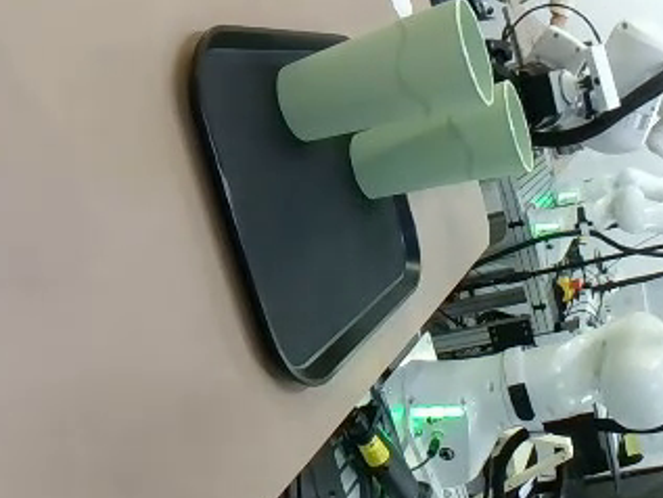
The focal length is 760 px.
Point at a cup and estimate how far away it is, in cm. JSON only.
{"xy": [423, 68], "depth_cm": 52.0}
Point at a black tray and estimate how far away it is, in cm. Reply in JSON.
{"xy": [329, 256], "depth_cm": 62.6}
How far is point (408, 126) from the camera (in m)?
0.655
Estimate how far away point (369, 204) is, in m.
0.730
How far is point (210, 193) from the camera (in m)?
0.468
